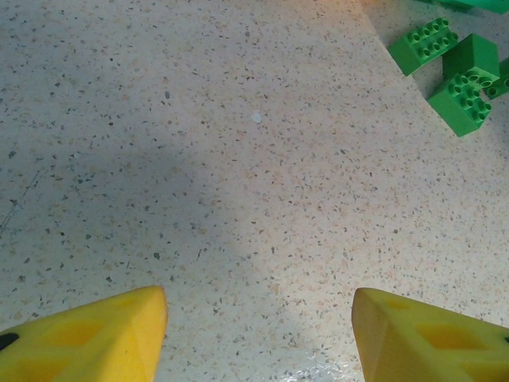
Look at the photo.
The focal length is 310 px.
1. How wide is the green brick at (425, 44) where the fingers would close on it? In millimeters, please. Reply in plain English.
The breadth of the green brick at (425, 44) is about 30 millimeters.
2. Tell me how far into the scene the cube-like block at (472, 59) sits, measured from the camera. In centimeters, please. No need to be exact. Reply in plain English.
The z-distance from the camera to the cube-like block at (472, 59) is 28 centimeters.
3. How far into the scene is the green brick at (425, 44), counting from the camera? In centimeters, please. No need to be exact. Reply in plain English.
The green brick at (425, 44) sits 28 centimeters from the camera.
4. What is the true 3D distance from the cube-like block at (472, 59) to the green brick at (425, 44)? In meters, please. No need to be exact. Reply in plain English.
The cube-like block at (472, 59) and the green brick at (425, 44) sit about 0.04 meters from each other.
